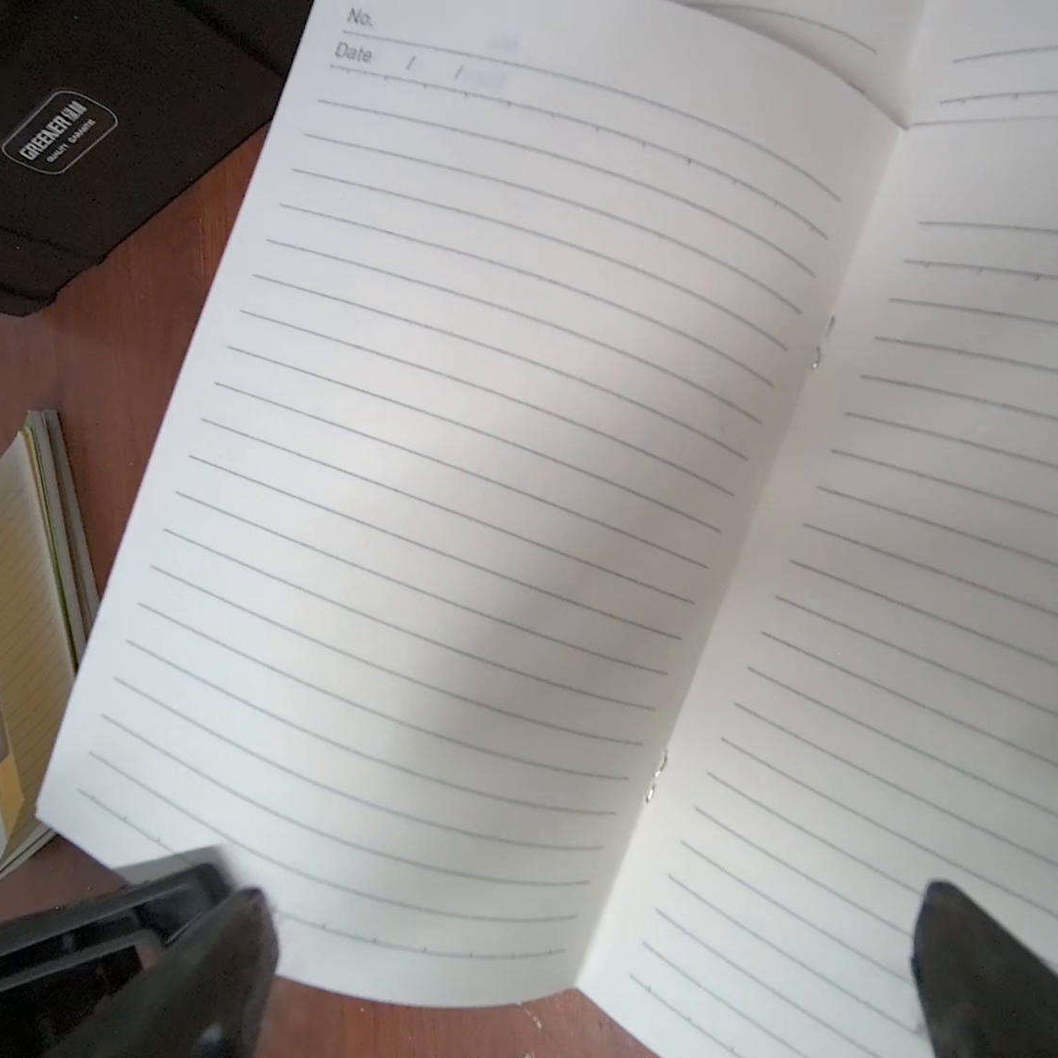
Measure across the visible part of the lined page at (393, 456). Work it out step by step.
Actual size ≈ 15.5 cm
Endpoints: (181, 377), (725, 580)
Size in pixels = √((725 − 181)² + (580 − 377)²) = 581 px
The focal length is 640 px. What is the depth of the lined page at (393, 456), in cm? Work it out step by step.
Depth = focal length × actual size / size in pixels = 640 × 15.5 / 581 = 17.1 cm
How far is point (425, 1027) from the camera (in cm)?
21.4
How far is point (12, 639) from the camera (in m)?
0.353
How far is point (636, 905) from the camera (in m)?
0.175
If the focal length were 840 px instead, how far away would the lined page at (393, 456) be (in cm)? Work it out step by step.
Depth = focal length × actual size / size in pixels = 840 × 15.5 / 581 = 22.4 cm
